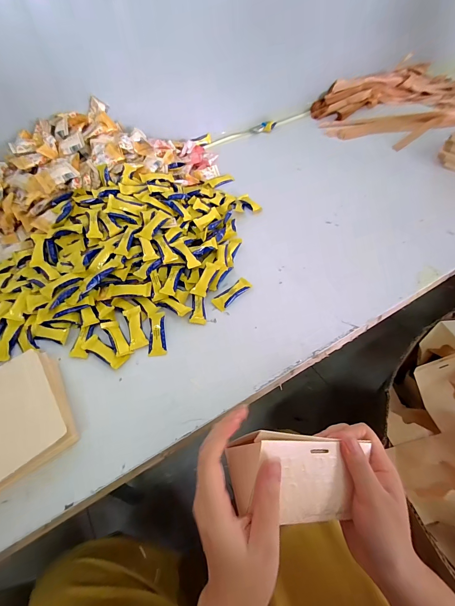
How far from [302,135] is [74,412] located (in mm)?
907

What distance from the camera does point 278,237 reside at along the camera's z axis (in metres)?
0.546

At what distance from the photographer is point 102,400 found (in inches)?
14.20

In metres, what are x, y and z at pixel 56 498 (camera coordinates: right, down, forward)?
(-0.176, 0.202, 0.296)

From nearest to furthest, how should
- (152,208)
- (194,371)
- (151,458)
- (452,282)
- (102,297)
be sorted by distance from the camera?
(151,458) → (194,371) → (102,297) → (152,208) → (452,282)

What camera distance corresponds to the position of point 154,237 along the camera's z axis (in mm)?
484

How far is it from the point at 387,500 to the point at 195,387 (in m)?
0.223

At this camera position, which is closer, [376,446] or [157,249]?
[376,446]

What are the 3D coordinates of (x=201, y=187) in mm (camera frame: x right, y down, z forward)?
(-59, -262, 648)

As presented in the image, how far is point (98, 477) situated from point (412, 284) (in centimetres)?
50.5

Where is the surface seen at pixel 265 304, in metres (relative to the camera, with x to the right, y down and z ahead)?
(0.059, 0.002, 0.443)

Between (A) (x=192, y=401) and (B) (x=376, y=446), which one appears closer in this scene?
(B) (x=376, y=446)

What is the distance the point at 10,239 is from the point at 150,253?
348 mm

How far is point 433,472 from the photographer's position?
523 mm

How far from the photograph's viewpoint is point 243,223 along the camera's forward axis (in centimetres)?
57.8

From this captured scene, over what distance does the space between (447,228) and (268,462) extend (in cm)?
55.6

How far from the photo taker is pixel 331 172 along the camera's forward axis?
2.331ft

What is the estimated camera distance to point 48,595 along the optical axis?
416 mm

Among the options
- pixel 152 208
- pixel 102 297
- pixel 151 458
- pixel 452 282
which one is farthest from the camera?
pixel 452 282

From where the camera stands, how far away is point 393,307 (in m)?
0.432

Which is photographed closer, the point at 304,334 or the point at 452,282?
the point at 304,334

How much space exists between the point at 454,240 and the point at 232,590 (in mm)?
614

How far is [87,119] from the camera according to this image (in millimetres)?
625
